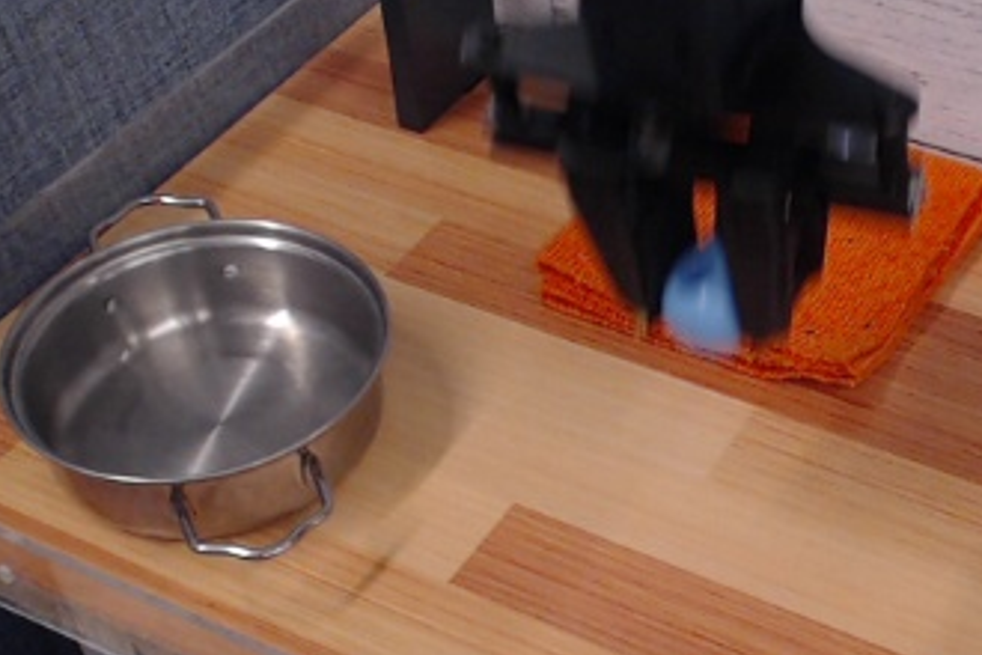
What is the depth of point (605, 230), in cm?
40.4
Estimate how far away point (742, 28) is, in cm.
36.6
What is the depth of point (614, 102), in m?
0.392
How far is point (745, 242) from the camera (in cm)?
38.7
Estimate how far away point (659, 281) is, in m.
0.424
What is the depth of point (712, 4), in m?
0.351
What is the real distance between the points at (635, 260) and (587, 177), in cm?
2.6
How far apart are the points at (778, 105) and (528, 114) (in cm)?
6.7
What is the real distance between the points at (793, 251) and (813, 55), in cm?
4.1
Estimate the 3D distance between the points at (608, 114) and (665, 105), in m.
0.027
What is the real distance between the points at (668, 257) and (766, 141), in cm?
5.9
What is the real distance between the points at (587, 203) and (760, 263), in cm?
4.1
